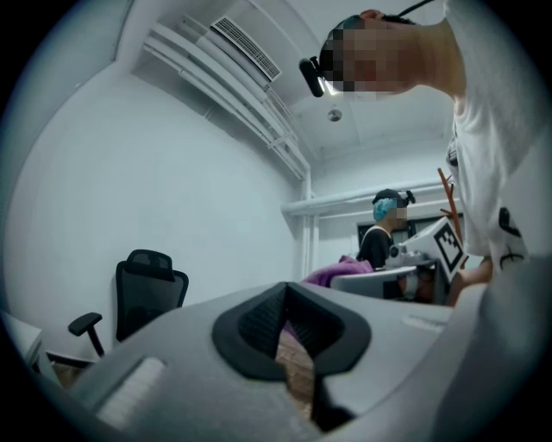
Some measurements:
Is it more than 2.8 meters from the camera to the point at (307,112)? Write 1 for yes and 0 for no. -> 0
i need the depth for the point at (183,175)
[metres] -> About 1.03 meters.
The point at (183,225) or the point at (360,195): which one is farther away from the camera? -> The point at (360,195).
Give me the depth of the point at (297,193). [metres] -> About 2.56 meters.
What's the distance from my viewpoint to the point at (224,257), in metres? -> About 1.34 meters.
